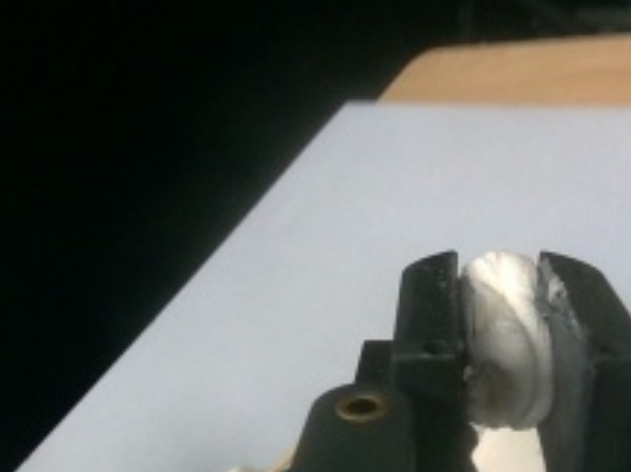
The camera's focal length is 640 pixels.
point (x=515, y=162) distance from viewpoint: 37.8 cm
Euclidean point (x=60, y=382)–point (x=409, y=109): 69.6 cm
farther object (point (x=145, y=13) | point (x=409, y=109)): point (x=145, y=13)
